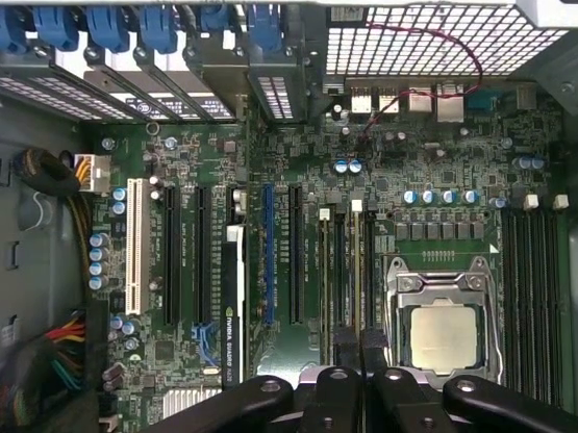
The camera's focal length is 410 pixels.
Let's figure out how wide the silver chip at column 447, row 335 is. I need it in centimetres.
Approx. 4.4 centimetres.

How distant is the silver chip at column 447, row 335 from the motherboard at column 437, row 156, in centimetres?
Approx. 11.8 centimetres.

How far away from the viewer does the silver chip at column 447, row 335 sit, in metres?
Approx. 0.268 metres.

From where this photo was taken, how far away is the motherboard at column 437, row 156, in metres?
Approx. 0.278 metres.

